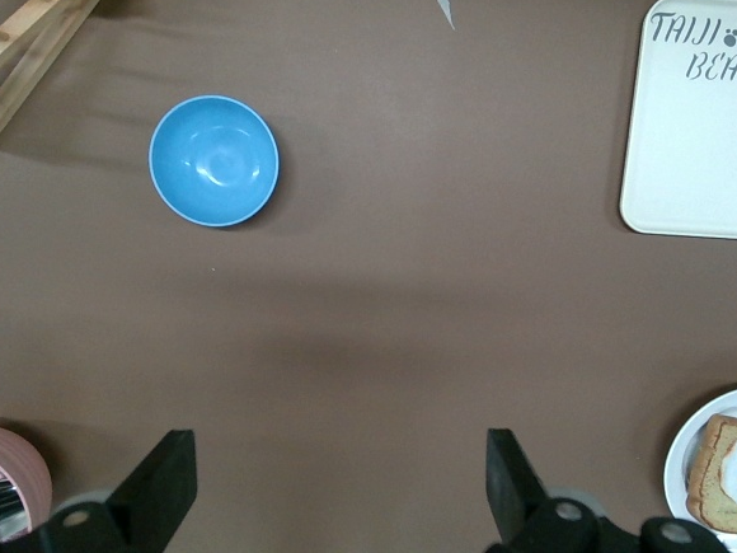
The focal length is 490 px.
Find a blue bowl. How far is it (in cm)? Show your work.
Position in the image: (212, 149)
Endpoints: (214, 95), (214, 225)
Span in pixels = 225 - 95 = 130 px
True span ≈ 13.5 cm
Depth = focal length * true span / span in pixels = 490 * 13.5 / 130 = 50.9 cm
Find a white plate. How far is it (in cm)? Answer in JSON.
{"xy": [702, 145], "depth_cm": 56.5}
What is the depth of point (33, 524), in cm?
52.1
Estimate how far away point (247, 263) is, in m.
0.577
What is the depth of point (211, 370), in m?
0.595
